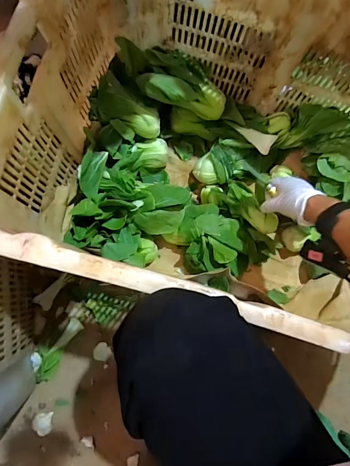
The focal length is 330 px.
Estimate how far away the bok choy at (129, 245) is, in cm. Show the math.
Edge pixels: (107, 241), (148, 264)
Physical size: about 8.6 cm
Apparent size = sqrt((148 - 107)^2 + (264 - 241)^2) = 47 px
Depth = focal length * physical size / apparent size = 330 * 8.6 / 47 = 60.4 cm
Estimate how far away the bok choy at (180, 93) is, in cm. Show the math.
Edge pixels: (139, 75), (224, 110)
Physical size: about 17.0 cm
Apparent size = sqrt((224 - 139)^2 + (110 - 75)^2) = 92 px
Depth = focal length * physical size / apparent size = 330 * 17.0 / 92 = 61.0 cm
